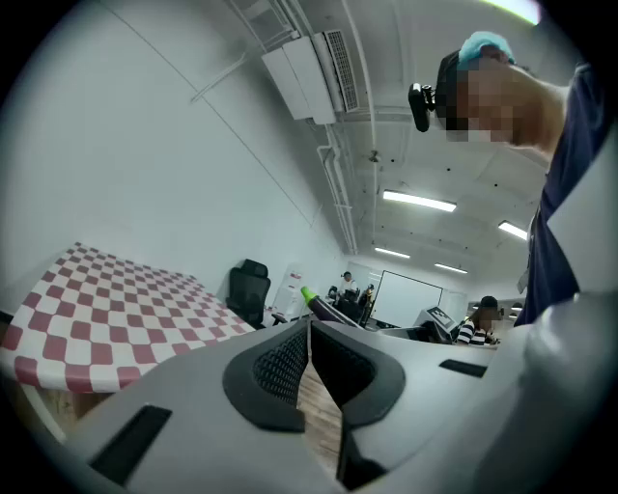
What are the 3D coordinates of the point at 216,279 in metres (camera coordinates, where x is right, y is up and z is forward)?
(-0.919, -0.322, 1.317)

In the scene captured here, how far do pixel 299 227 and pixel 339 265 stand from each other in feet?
8.65

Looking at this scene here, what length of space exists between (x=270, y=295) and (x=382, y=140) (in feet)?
9.67

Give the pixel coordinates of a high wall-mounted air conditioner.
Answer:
(309,72)

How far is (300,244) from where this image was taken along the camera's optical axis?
8.226ft

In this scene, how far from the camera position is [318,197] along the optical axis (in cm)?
260.9

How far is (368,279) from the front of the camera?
431.4 cm

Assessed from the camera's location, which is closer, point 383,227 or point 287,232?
point 287,232

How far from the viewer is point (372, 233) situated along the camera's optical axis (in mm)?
4432

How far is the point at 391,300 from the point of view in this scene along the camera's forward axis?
2215 mm

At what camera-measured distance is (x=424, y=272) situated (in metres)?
3.93

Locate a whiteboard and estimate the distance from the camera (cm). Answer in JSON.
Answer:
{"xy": [410, 294], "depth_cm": 216.8}

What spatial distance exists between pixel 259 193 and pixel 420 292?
2955 mm

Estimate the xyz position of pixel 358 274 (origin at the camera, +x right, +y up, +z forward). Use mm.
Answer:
(1609, -856, 4434)

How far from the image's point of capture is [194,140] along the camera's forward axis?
0.81 meters

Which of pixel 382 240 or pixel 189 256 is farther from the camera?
pixel 382 240

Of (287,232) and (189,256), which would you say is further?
(287,232)

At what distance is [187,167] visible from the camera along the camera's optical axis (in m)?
0.85

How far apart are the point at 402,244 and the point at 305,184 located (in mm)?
3840
